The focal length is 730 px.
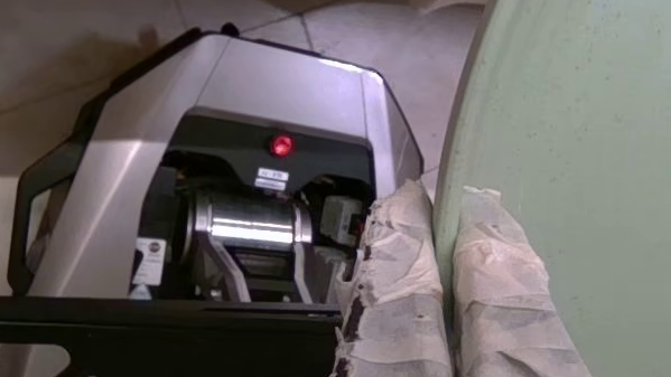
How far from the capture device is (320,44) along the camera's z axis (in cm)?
116.3

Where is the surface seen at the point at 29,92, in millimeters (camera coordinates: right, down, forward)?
(-411, -128, 1025)

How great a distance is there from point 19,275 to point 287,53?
0.41 m

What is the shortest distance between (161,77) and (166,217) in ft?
0.56

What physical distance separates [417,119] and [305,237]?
0.38 metres

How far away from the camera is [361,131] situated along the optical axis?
951mm

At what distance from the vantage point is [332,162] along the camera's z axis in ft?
3.09

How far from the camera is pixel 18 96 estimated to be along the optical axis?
102.1 centimetres

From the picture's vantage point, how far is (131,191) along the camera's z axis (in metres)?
0.86

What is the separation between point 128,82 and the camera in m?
0.89

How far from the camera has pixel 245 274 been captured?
91.0 centimetres

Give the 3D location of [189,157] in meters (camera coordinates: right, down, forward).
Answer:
(-0.177, -0.037, 0.916)

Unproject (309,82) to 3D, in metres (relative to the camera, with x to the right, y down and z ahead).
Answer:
(-0.030, -0.130, 0.921)

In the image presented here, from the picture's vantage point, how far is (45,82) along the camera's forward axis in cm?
102.9

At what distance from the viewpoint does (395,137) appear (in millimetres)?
993
